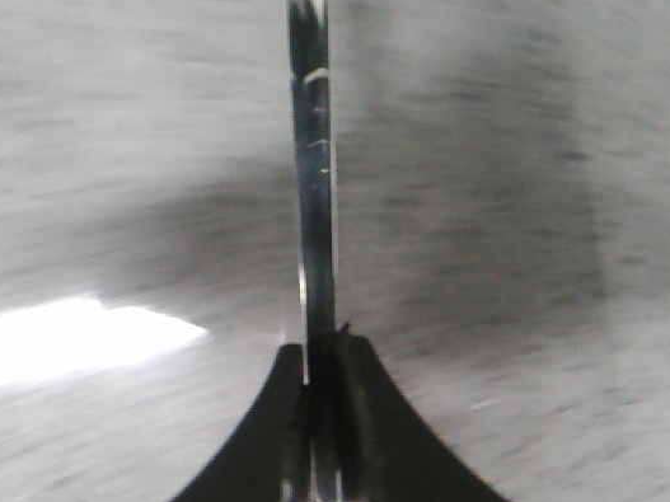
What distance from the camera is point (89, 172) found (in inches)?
5.53

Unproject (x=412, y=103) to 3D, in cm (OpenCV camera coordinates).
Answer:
(1.8, -3.4, 14.2)

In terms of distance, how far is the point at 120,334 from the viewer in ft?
0.492

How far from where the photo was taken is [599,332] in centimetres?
15.8

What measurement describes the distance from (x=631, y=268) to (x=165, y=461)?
12.3 centimetres

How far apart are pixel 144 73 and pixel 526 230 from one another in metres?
0.095

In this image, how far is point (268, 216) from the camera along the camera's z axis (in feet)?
0.478

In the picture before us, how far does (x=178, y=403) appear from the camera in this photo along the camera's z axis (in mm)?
155

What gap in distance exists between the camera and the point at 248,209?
0.145 meters

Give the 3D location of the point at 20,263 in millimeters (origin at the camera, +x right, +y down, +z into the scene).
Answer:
(-73, 3, 145)

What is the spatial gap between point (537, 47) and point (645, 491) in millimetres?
116

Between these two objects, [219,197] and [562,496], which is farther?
[562,496]

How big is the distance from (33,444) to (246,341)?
0.191ft

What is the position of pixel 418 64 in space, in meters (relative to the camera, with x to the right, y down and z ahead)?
(0.019, -0.042, 0.140)

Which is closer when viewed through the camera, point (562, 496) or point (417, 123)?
point (417, 123)

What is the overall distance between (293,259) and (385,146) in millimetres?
34

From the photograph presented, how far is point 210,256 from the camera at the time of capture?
14.7 centimetres

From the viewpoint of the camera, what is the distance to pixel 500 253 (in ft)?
0.496

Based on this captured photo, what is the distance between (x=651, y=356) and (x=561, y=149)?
2.25 inches

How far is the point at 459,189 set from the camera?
147mm
